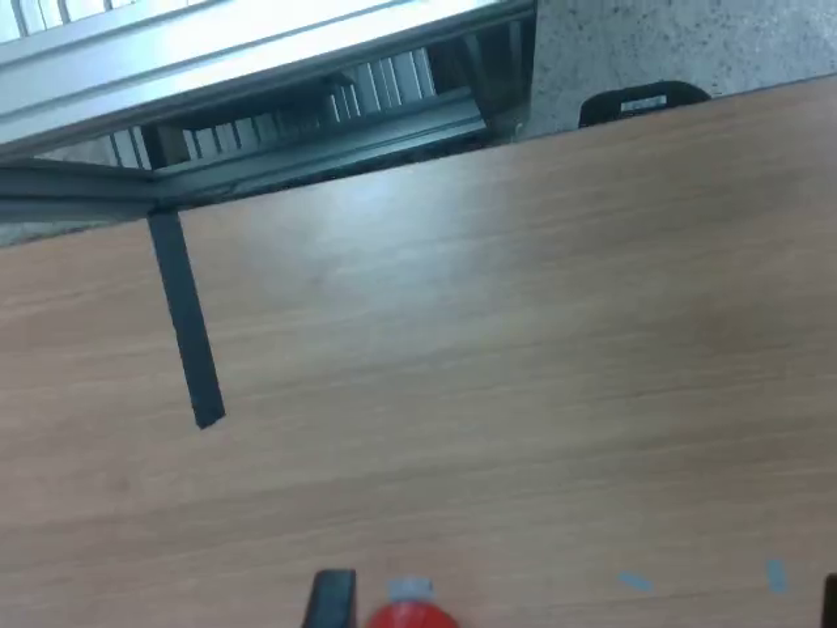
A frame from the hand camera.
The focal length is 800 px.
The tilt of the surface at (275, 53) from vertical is 82°.
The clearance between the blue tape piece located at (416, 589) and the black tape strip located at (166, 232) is 17.3 centimeters.
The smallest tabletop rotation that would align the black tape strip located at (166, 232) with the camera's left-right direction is 78°.
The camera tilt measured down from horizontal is 79°.
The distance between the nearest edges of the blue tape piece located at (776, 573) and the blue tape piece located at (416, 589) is 23.0 centimeters.
